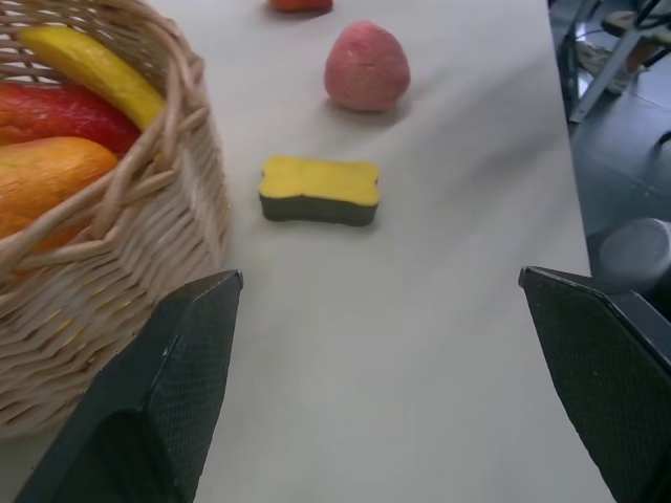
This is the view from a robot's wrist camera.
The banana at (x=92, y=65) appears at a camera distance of 8.2 in.
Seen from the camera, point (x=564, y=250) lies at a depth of 10.0 in.
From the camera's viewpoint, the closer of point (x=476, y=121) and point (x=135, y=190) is point (x=135, y=190).
